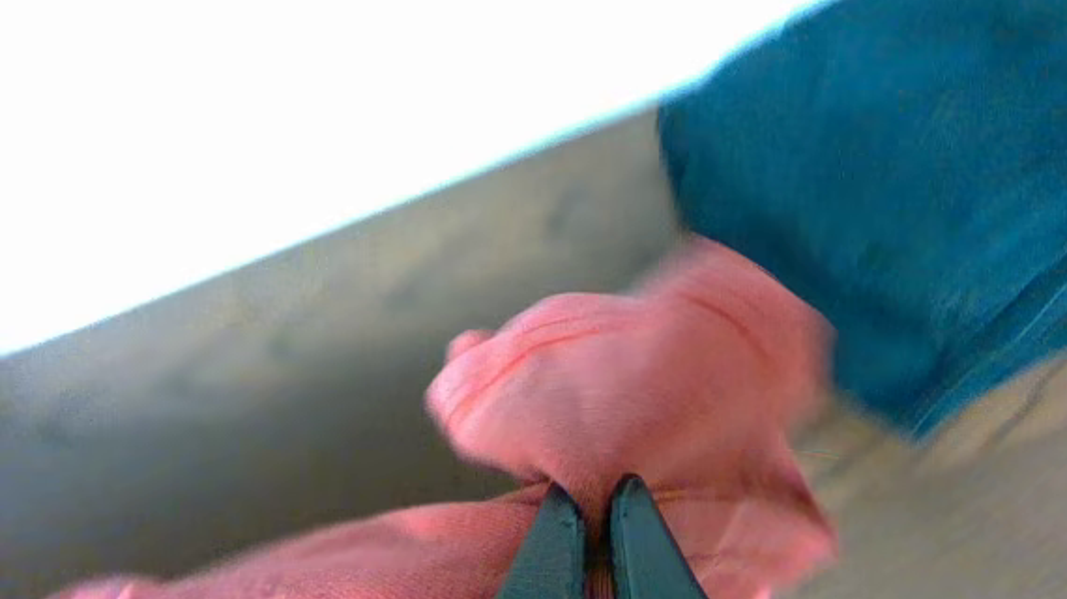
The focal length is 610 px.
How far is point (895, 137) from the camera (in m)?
0.347
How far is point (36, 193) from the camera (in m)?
0.427
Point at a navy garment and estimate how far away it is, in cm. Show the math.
Location: (918, 154)
Edge pixels: (829, 5), (1035, 362)
Size in pixels = √((1035 - 829)² + (362 - 5)²) = 412 px
Real size ≈ 24.6 cm
Depth = focal length · real size / size in pixels = 610 · 24.6 / 412 = 36.4 cm
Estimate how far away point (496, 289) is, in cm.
46.4
